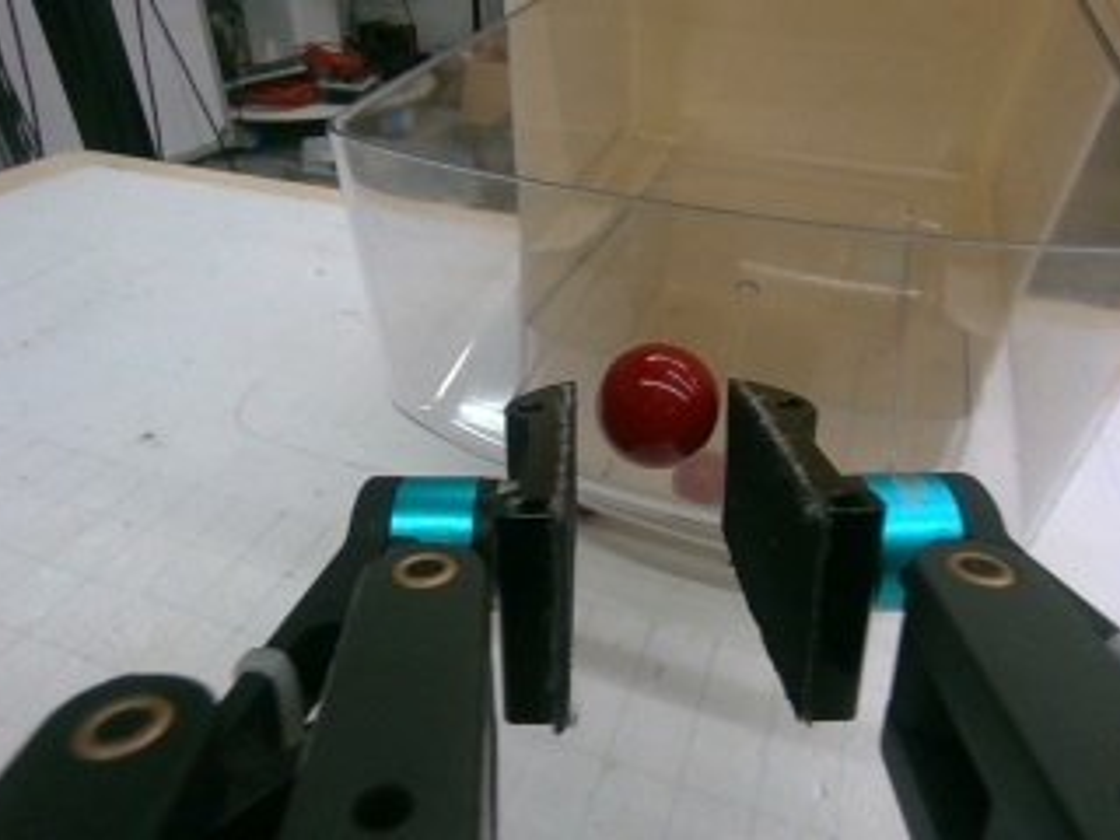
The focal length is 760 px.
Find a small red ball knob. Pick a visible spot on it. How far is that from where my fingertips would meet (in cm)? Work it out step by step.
Where the fingertips would meet: at (633, 463), depth ≈ 11.2 cm
Small red ball knob: at (659, 404), depth ≈ 11.9 cm
Ahead = object depth - fingertip depth = 11.9 - 11.2 = 0.7 cm
Right of the fingertips ≈ 0.5 cm
Down from the fingertips ≈ -0.9 cm
Total distance = sqrt(ahead^2 + right^2 + down^2) = sqrt(0.7^2 + 0.5^2 + (-0.9)^2) = 1.2 cm
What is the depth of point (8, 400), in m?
0.321
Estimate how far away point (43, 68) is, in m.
1.152
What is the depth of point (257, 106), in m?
2.354
